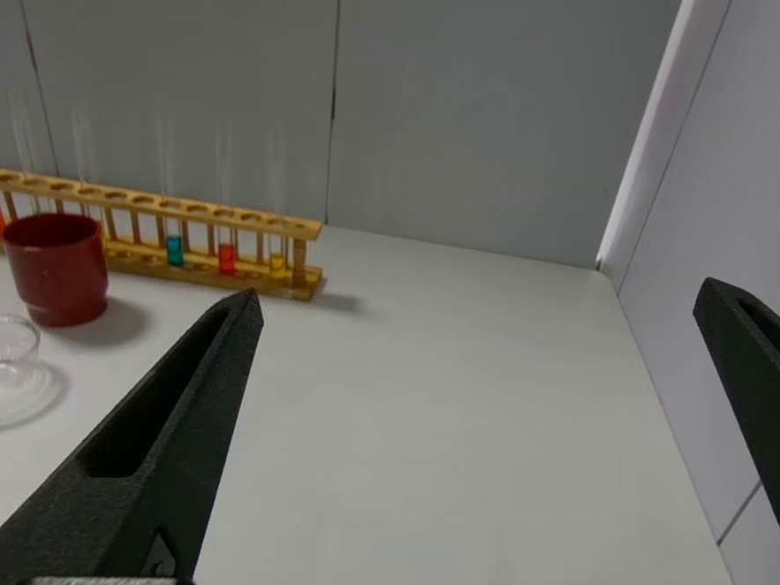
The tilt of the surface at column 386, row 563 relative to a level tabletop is 0 deg.
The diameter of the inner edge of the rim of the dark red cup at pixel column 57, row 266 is 2.9 inches.
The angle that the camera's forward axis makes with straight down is 60 deg.
